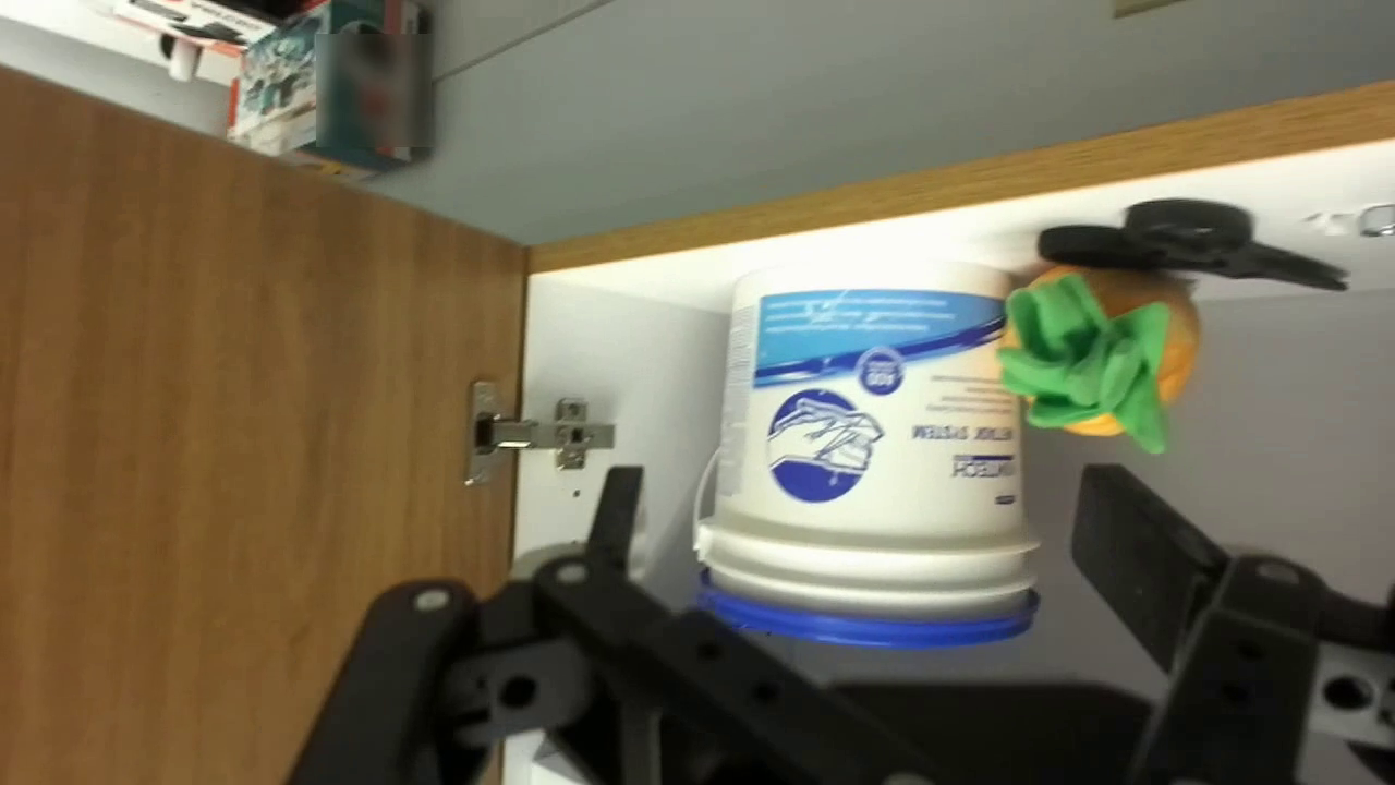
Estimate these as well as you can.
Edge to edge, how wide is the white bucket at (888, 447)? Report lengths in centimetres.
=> 17 cm
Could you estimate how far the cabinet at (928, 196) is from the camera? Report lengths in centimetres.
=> 32 cm
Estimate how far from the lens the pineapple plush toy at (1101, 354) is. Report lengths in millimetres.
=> 310 mm
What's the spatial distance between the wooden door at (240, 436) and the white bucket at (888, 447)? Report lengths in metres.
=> 0.28 m
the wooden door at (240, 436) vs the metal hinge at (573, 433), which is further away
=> the metal hinge
